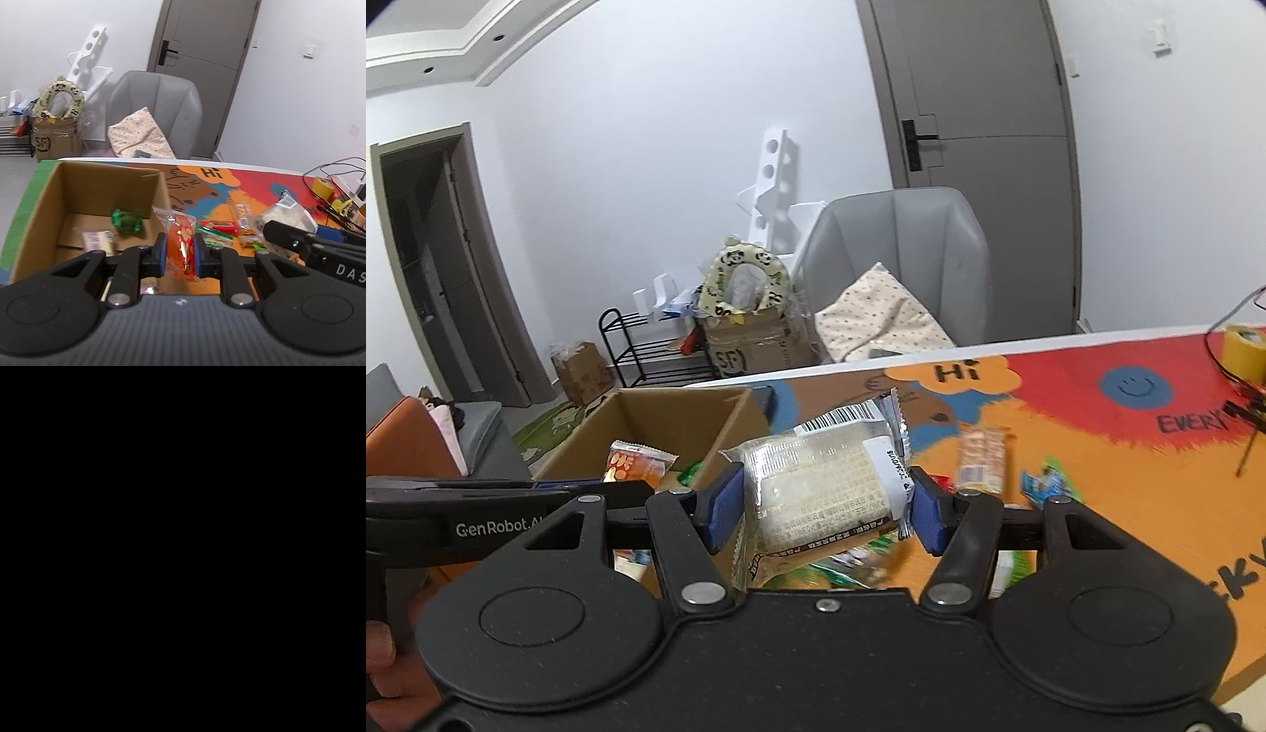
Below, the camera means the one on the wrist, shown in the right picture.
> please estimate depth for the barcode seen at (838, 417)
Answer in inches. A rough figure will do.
6 in.
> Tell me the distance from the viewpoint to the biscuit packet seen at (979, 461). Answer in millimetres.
311 mm.
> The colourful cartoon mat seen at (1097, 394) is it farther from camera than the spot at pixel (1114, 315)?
No.
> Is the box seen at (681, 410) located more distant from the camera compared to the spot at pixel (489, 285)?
No.
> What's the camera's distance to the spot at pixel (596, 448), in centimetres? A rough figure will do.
33 cm.
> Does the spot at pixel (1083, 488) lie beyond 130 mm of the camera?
Yes.
